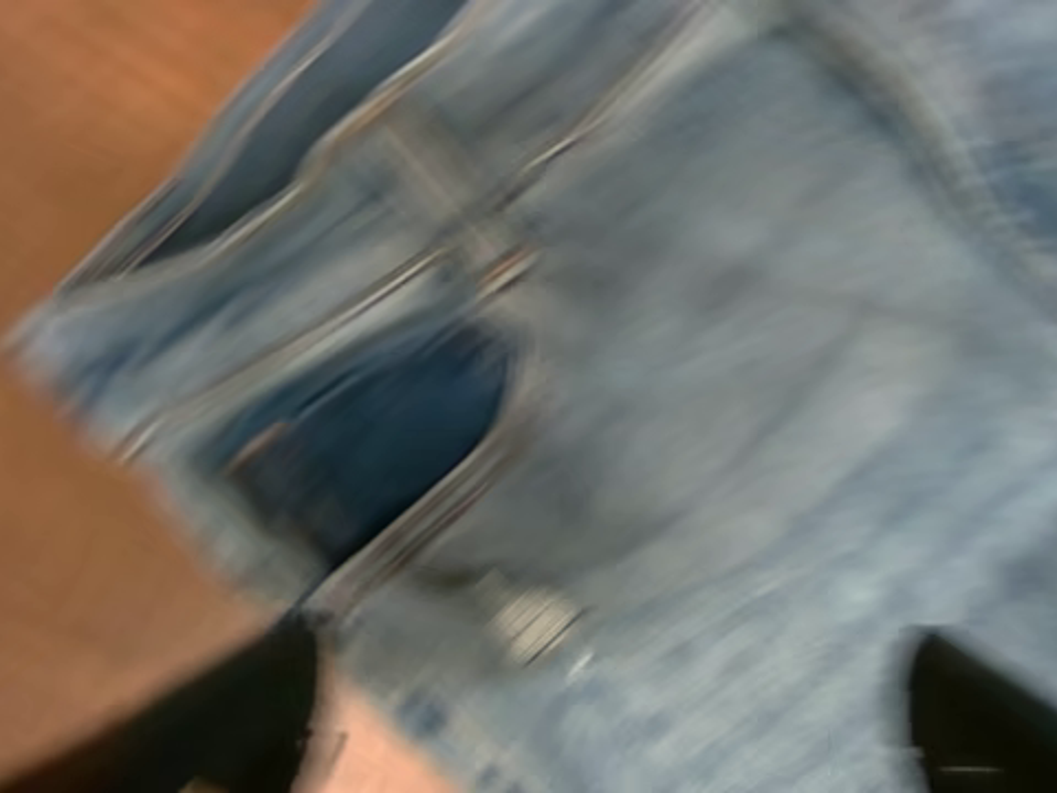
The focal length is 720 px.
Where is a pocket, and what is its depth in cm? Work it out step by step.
Position in the image: (360, 432)
Opposite edges: (256, 519), (479, 328)
Apparent size = sqrt((479 - 256)^2 + (519 - 328)^2) = 294 px
True size: about 8.0 cm
Distance = focal length * true size / apparent size = 720 * 8.0 / 294 = 19.6 cm
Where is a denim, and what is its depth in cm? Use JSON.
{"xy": [752, 327], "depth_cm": 19.6}
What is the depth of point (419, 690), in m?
0.202
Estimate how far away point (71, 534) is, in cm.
19.1
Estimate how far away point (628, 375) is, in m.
0.196
